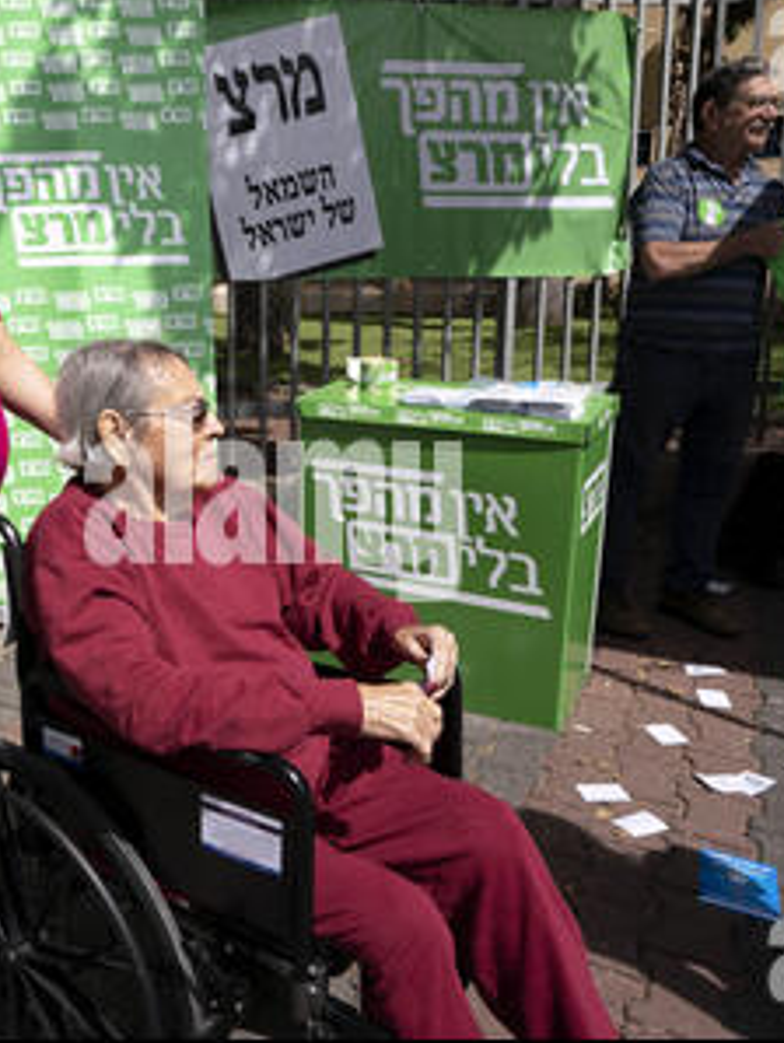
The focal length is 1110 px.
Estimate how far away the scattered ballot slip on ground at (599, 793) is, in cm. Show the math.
Edges: (577, 793), (628, 793)
True size ≈ 15.9 cm
Size in the image = 628 - 577 = 51 px
Depth = focal length * true size / size in the image = 1110 * 15.9 / 51 = 346.1 cm
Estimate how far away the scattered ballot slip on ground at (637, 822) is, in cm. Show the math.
Edges: (612, 821), (669, 827)
True size ≈ 16.9 cm
Size in the image = sqrt((669 - 612)^2 + (827 - 821)^2) = 57 px
Depth = focal length * true size / size in the image = 1110 * 16.9 / 57 = 329.1 cm
